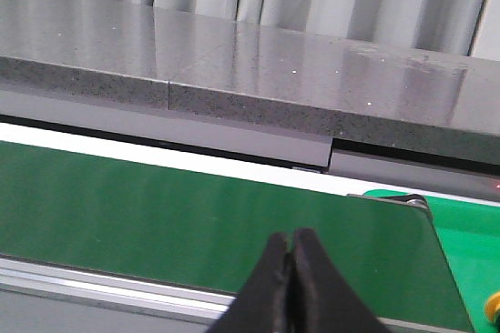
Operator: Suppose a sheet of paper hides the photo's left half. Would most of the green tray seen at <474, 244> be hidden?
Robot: no
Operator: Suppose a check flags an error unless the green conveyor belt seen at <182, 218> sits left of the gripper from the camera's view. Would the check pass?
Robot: yes
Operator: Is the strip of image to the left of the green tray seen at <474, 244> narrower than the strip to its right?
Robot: no
